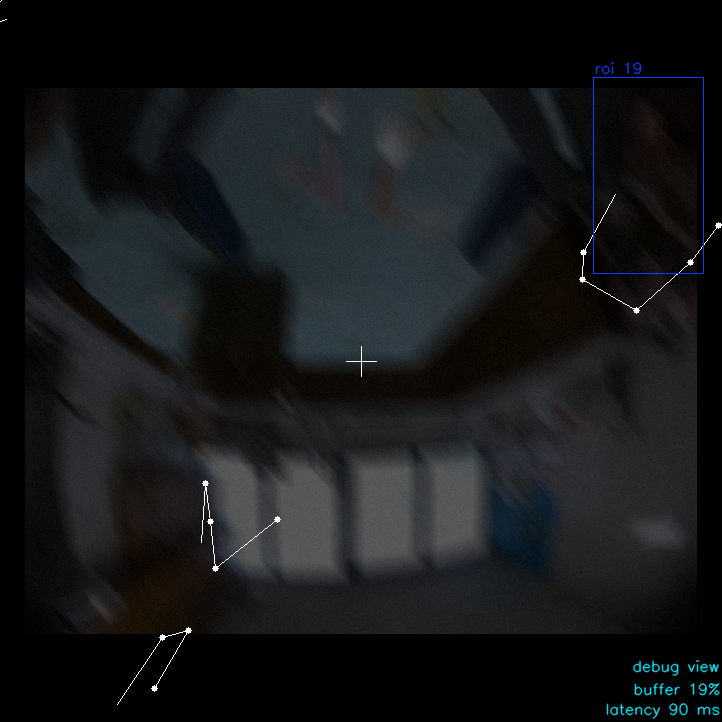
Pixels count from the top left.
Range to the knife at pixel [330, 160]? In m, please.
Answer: It's 0.20 m away.
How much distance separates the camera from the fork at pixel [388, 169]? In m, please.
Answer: About 0.21 m.
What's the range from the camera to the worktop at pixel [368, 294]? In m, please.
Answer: It's about 0.44 m away.
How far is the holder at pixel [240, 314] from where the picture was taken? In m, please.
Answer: 0.35 m from the camera.
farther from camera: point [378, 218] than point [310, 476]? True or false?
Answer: False.
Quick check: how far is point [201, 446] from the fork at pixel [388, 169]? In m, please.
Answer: Just about 2.34 m.
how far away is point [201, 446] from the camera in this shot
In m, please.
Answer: Somewhere near 1.87 m.
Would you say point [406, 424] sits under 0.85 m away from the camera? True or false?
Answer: False.
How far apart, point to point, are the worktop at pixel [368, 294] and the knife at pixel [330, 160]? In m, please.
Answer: Approximately 0.25 m.
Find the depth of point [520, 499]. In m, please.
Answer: About 1.69 m.
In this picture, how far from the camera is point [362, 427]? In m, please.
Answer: About 2.07 m from the camera.
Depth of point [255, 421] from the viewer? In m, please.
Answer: Around 1.80 m.
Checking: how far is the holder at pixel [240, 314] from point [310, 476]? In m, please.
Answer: Best guess: 2.02 m.
